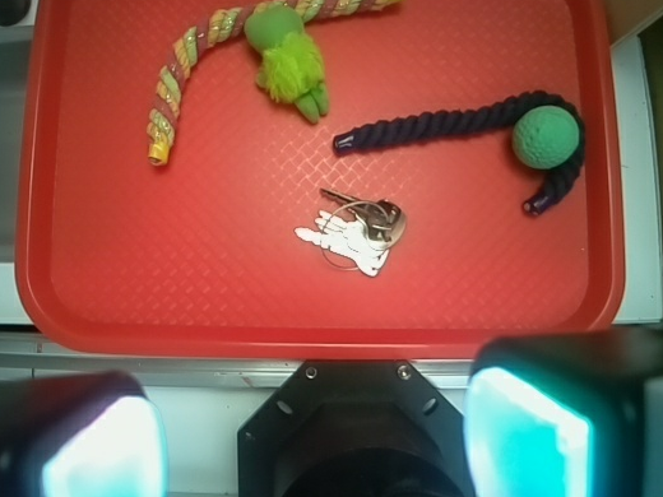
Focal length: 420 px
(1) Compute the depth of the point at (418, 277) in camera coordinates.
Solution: 286 mm
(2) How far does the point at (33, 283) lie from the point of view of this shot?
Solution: 264 mm
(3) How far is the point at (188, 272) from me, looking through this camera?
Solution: 277 mm
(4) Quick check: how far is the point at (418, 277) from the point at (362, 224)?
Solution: 52 mm
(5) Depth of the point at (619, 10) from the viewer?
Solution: 287 mm
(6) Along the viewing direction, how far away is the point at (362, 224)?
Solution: 284 mm
